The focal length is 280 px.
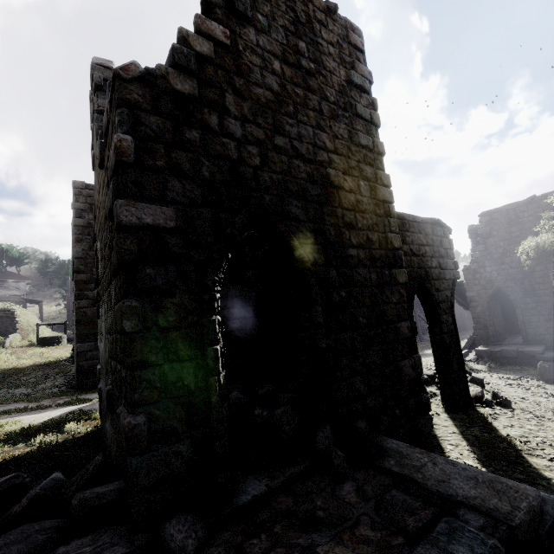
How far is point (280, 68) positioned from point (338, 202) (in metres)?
2.82

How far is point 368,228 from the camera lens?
620 centimetres

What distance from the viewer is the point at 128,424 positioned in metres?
2.99

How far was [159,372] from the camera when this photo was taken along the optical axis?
10.8ft

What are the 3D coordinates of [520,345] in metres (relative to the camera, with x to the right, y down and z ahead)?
(16.49, 4.66, 18.75)

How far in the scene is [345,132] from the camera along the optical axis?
634cm

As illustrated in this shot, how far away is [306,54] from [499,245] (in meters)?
21.0

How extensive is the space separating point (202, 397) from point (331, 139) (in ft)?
18.3

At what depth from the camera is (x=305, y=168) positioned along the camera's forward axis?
5.35m

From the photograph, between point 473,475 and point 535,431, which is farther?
point 535,431

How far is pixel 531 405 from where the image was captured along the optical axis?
32.0 feet

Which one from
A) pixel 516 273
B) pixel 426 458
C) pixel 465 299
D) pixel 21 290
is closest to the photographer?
pixel 426 458

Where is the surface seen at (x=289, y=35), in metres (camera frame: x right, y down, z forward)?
(0.26, -5.02, 5.77)

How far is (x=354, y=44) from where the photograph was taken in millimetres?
7172

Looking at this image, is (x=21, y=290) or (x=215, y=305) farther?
(x=21, y=290)

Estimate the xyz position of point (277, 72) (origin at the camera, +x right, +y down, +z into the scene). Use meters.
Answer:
(0.01, -3.97, 5.37)

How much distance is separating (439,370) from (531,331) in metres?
14.9

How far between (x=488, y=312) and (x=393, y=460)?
21.7 meters

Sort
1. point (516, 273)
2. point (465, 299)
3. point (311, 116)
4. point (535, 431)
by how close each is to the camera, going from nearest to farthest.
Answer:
1. point (311, 116)
2. point (535, 431)
3. point (516, 273)
4. point (465, 299)

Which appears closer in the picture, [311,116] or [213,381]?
[213,381]

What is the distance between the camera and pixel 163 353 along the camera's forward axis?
334cm

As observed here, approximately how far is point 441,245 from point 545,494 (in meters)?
8.71

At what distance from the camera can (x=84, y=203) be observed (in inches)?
563
